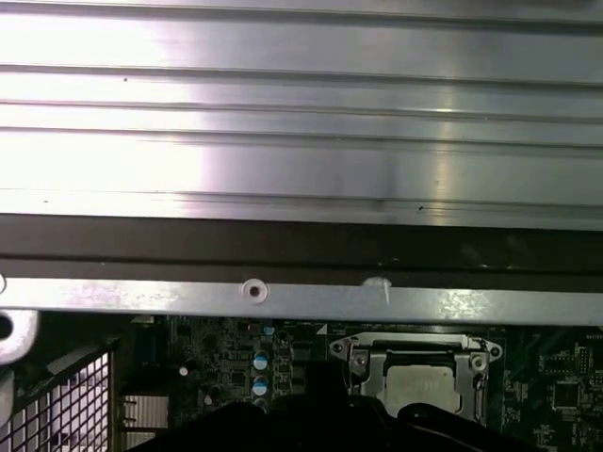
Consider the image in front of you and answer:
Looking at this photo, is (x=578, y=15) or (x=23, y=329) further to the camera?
(x=578, y=15)

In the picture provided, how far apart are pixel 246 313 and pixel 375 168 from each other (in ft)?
0.614

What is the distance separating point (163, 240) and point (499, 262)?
63 mm

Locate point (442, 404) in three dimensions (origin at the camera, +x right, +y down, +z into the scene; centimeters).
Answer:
(8.3, 10.1, 21.5)

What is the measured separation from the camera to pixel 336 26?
232 millimetres

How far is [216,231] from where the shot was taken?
0.070m

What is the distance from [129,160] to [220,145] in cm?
5.8

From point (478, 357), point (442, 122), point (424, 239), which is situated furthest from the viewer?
point (442, 122)

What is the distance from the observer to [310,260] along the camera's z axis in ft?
0.229

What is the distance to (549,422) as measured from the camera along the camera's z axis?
225 mm

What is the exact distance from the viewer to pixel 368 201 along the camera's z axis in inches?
9.47

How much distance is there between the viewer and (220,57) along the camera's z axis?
0.762ft

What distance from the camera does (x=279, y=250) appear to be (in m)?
0.070

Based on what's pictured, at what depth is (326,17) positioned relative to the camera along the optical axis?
232 millimetres

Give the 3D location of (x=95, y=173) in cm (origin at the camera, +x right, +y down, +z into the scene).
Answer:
(-12.9, -3.6, 23.4)

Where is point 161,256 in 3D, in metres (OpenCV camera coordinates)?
(-0.026, 0.005, 0.070)

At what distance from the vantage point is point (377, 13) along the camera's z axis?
232 millimetres

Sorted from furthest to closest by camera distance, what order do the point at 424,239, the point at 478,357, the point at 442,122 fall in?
the point at 442,122 > the point at 478,357 > the point at 424,239

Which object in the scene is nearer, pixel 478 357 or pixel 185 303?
pixel 185 303

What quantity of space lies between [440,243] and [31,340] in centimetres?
8.2

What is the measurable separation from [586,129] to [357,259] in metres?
0.251

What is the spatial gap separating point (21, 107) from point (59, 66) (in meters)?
0.036

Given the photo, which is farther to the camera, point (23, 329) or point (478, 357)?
point (478, 357)
